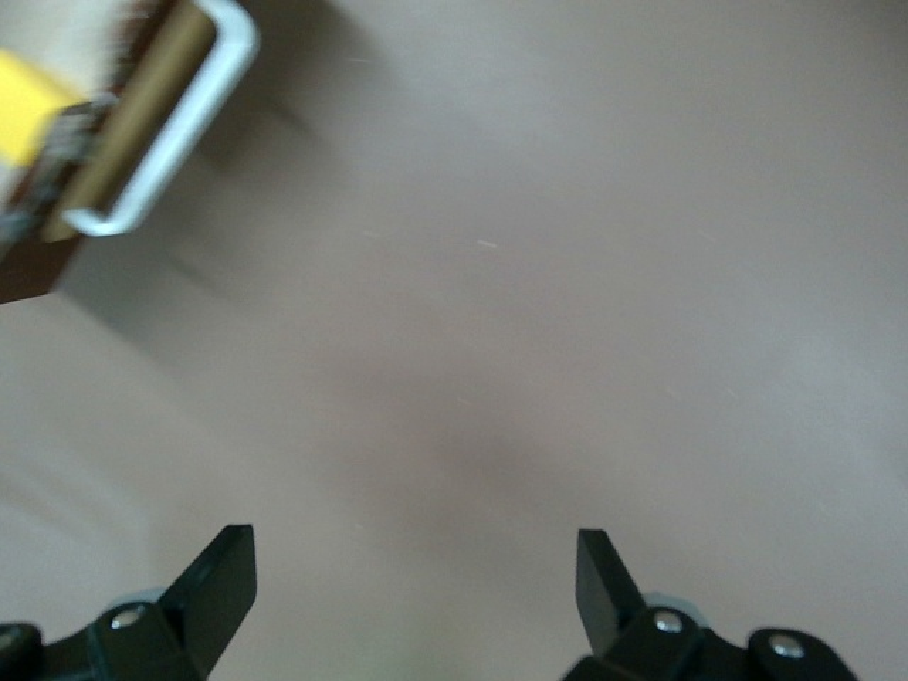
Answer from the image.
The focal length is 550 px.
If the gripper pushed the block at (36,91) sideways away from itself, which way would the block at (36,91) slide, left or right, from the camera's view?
left
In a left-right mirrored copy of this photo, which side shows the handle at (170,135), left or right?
right
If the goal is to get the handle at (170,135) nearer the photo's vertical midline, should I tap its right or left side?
left
